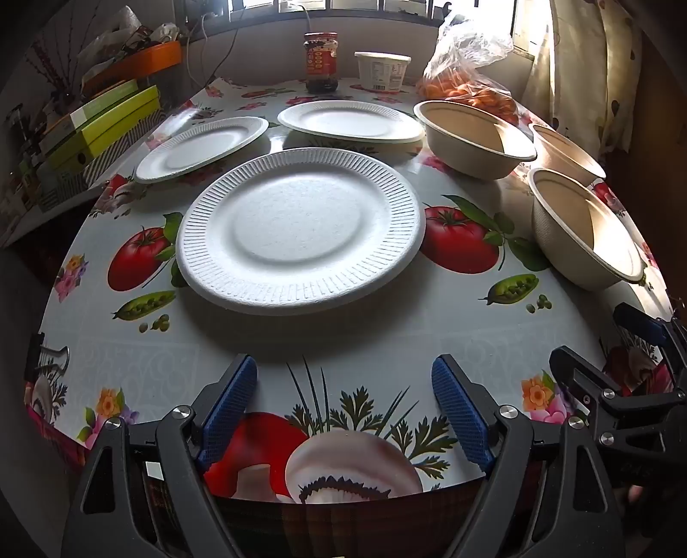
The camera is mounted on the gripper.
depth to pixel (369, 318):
0.137 metres
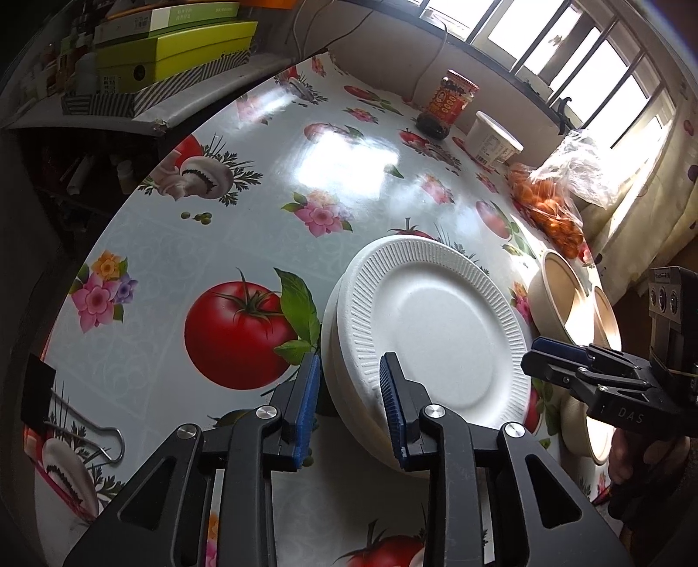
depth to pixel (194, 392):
0.122 metres
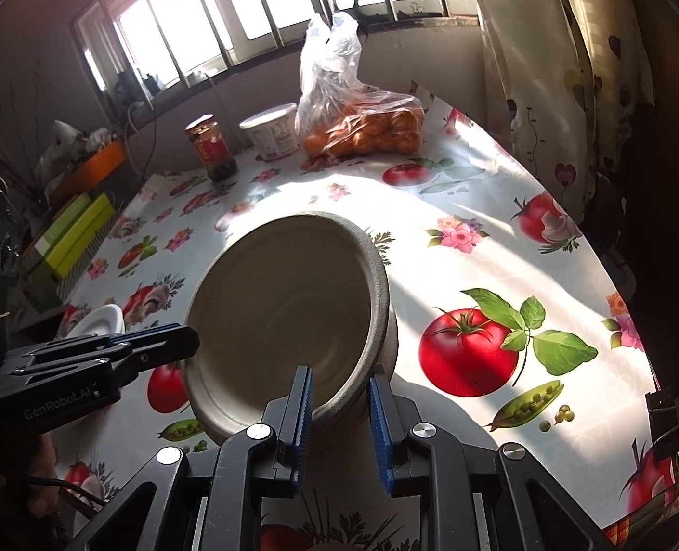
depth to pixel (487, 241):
0.243 metres
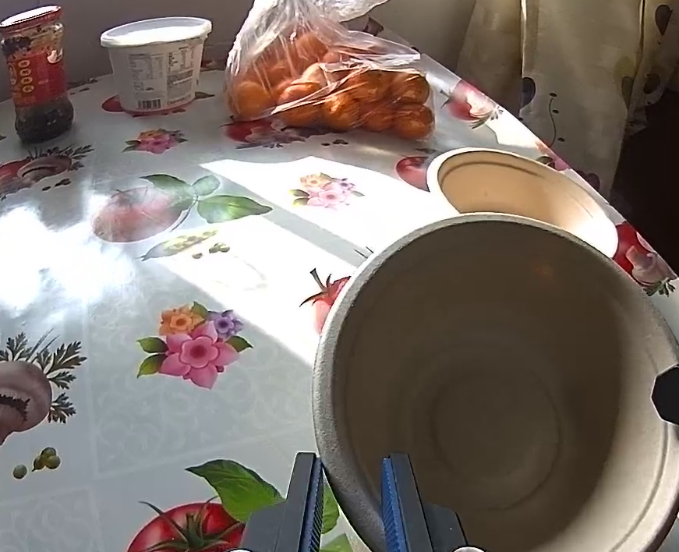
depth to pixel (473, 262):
0.172 metres
